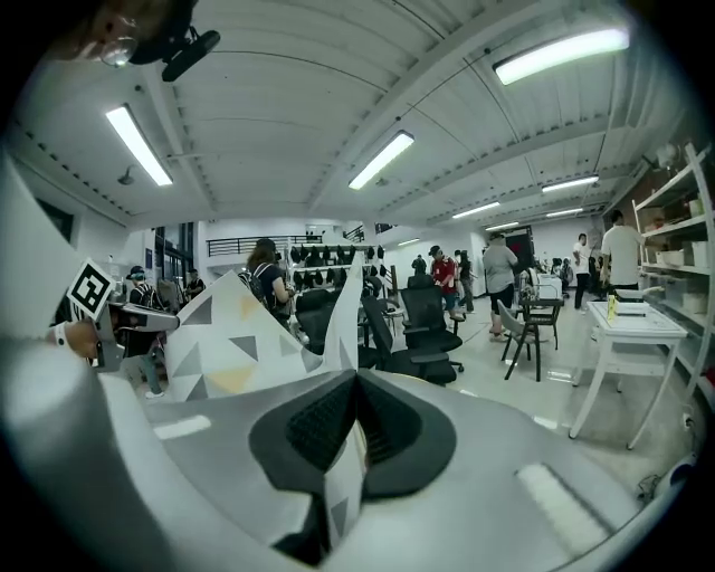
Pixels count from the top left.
| camera-to-point <289, 183> distance | 253 cm |
| shallower of point <282, 159> and point <254, 258> | point <254, 258> |
| camera range to point <311, 326> | 167 cm |
| point <306, 180> z distance from camera | 252 cm |
| depth of point <435, 331> | 184 cm |
| estimated depth of point <294, 196> | 297 cm |
| point <289, 183>–point <435, 331> distance | 315 cm |
